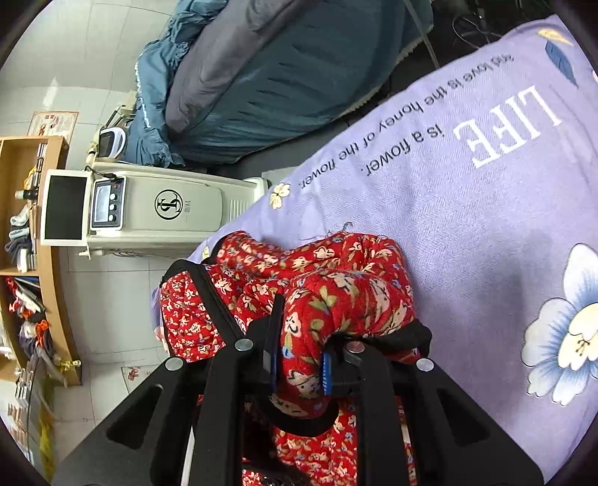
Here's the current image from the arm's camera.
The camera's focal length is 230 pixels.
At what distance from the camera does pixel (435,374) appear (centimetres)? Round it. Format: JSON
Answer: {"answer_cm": 6}
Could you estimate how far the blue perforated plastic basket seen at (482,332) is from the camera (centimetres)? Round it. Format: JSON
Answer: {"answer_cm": null}
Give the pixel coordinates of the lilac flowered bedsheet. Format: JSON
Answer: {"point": [486, 224]}
